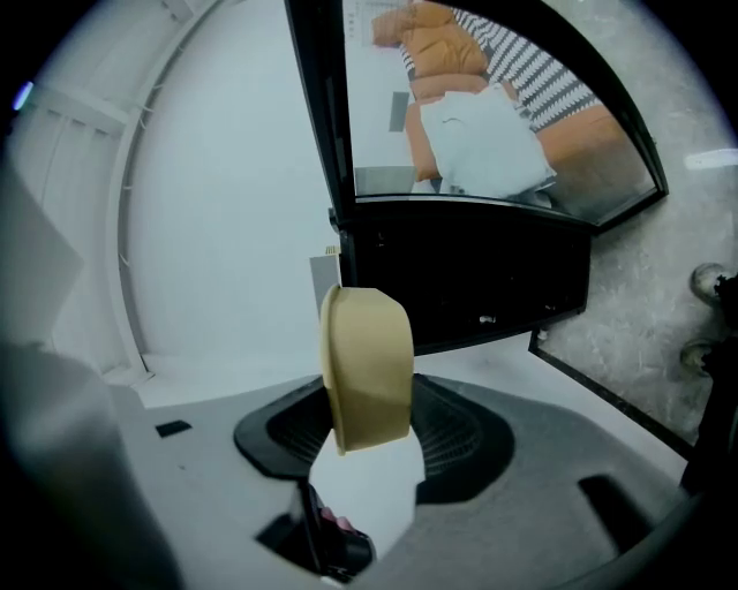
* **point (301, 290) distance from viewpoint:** 68.2 cm
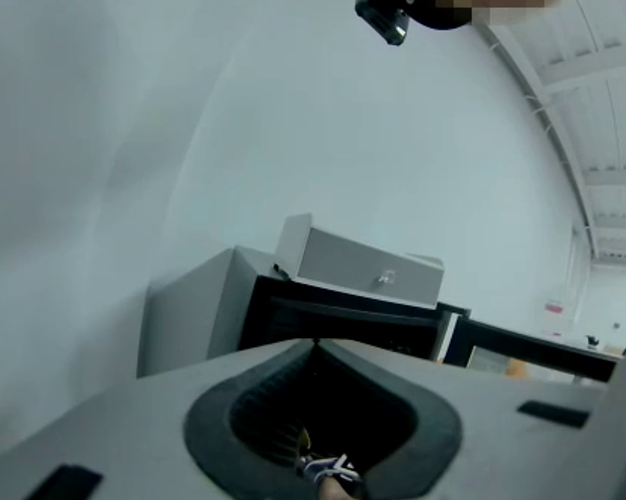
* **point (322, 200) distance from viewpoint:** 57.8 cm
